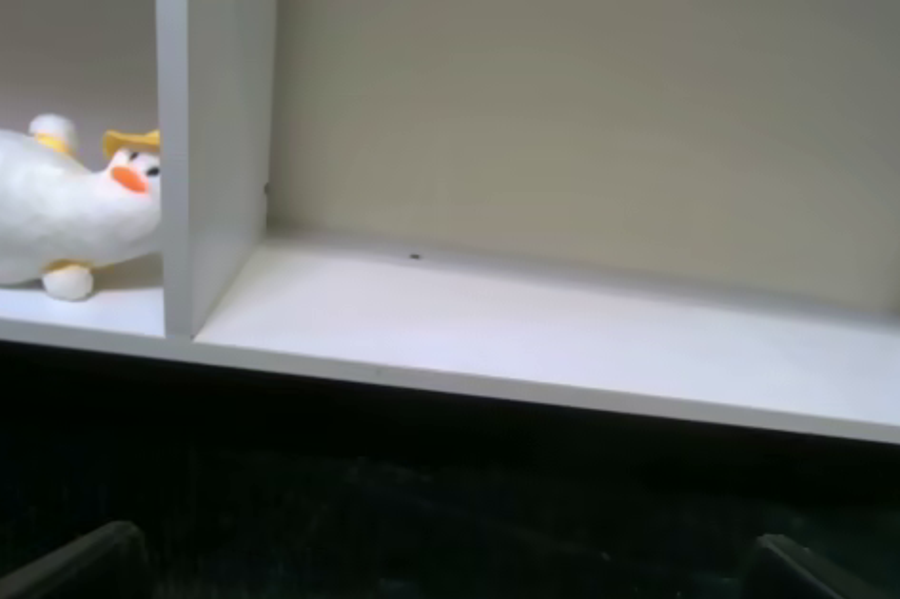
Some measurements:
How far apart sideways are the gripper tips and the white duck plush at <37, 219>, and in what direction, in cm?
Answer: 19.8 cm to the left
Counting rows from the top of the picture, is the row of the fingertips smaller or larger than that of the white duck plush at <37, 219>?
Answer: larger
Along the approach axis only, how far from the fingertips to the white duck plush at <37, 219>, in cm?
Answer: 21.0 cm
